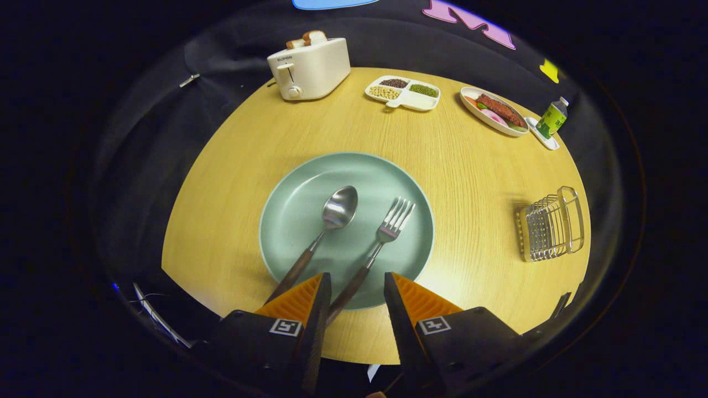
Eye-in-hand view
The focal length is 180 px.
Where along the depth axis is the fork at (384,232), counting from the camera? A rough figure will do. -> 21 cm from the camera.
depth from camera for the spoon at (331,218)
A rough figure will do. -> About 22 cm from the camera.
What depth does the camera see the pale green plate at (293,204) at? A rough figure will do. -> The pale green plate at (293,204) sits about 23 cm away.
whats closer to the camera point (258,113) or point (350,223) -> Point (350,223), it seems.
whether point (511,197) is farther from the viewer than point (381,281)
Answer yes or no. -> Yes.
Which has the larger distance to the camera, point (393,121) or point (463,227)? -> It would be point (393,121).
